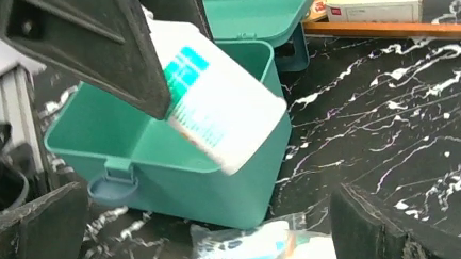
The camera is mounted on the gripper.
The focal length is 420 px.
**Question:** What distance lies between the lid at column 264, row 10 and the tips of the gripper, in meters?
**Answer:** Around 0.42 m

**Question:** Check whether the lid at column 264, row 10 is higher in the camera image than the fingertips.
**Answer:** Yes

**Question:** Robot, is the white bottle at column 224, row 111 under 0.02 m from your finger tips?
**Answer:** No

